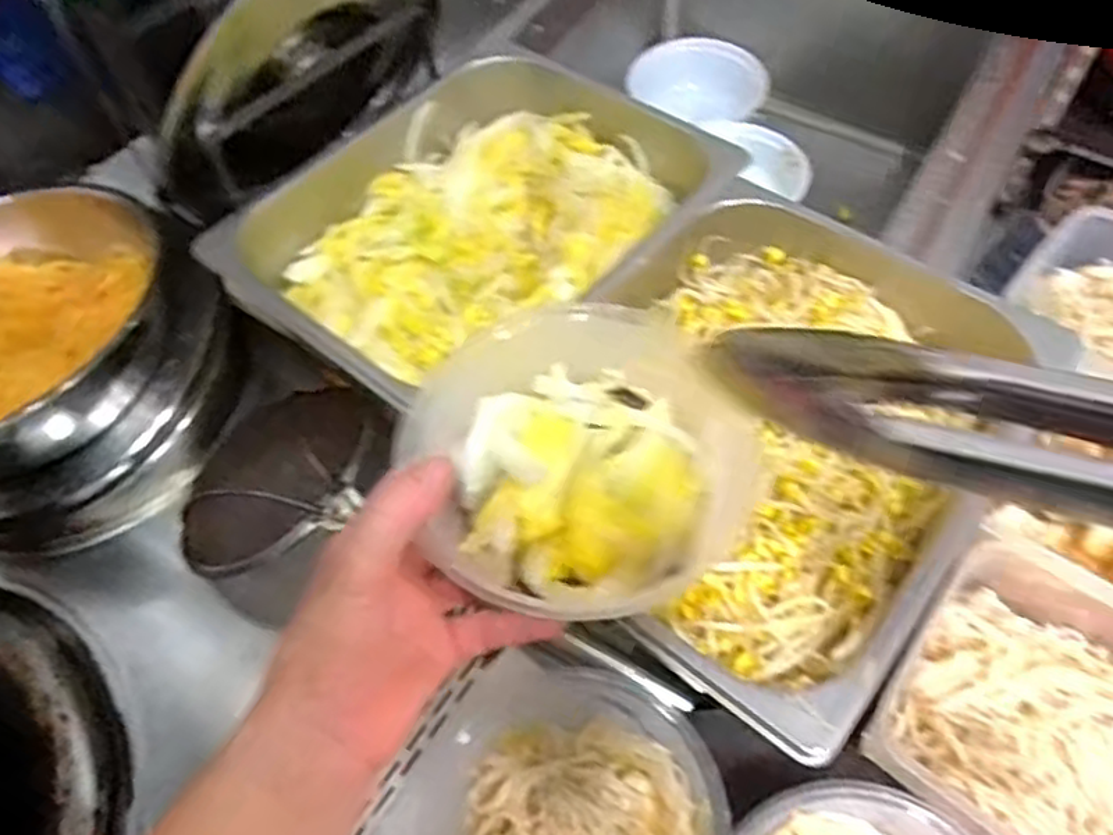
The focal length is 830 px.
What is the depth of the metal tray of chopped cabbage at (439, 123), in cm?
62.7
